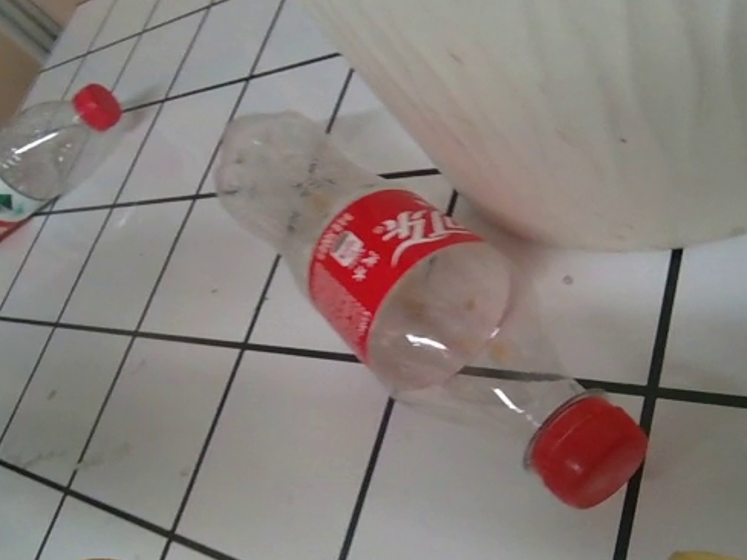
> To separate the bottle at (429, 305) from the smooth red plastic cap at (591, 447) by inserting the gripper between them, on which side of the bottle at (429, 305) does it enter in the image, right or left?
Right.
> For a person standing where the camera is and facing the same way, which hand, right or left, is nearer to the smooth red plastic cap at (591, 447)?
Right.
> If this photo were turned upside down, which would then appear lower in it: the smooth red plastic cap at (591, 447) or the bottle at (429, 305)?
The bottle.
